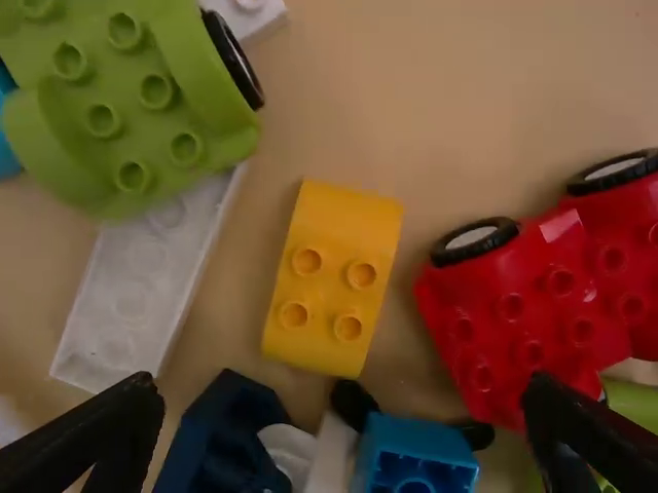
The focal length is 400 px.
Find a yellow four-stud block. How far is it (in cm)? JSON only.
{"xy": [334, 278], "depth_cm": 11.8}
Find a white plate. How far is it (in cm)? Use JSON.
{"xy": [145, 278], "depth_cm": 12.7}
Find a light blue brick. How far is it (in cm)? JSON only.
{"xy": [416, 456], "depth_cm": 11.3}
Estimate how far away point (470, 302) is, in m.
0.119
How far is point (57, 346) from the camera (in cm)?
14.3
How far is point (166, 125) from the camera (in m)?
0.105
